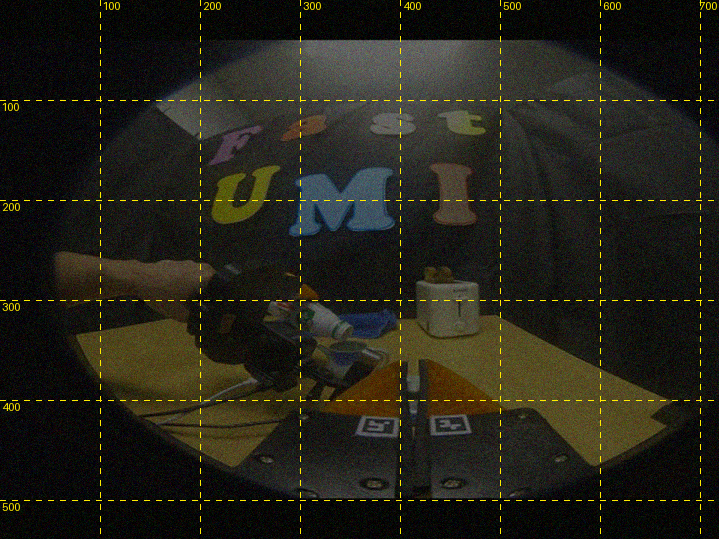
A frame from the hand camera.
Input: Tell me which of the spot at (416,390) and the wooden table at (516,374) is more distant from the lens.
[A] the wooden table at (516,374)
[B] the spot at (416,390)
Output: [A]
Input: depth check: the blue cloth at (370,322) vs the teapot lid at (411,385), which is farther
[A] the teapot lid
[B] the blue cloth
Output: [B]
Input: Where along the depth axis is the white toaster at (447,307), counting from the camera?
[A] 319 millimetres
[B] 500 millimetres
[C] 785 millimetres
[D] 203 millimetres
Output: [B]
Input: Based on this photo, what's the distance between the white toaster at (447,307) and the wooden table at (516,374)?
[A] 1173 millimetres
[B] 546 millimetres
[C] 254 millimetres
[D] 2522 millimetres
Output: [C]
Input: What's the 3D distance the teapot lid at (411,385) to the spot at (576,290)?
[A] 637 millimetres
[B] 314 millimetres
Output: [A]
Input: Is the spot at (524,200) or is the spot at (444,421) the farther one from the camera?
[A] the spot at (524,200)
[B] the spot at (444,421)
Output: [A]
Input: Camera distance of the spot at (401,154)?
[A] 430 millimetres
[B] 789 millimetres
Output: [B]
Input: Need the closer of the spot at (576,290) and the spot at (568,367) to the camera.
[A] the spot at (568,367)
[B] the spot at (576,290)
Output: [A]
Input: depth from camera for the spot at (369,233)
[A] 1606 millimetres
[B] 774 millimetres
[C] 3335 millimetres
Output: [B]
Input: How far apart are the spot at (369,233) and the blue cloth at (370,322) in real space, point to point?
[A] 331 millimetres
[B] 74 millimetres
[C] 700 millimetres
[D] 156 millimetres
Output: [A]
